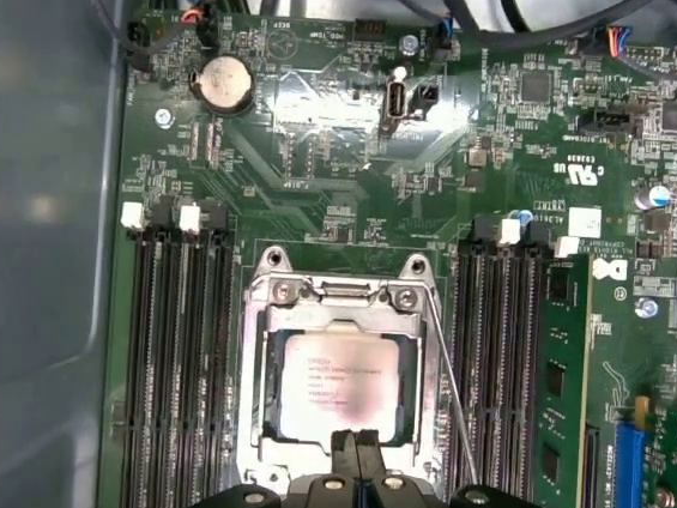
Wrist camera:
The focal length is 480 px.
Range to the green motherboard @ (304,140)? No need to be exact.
19 centimetres
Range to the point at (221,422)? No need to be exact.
18 centimetres
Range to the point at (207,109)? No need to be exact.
19 centimetres
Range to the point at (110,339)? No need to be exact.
18 centimetres
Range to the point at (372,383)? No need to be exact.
18 centimetres
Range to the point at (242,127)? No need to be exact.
19 centimetres
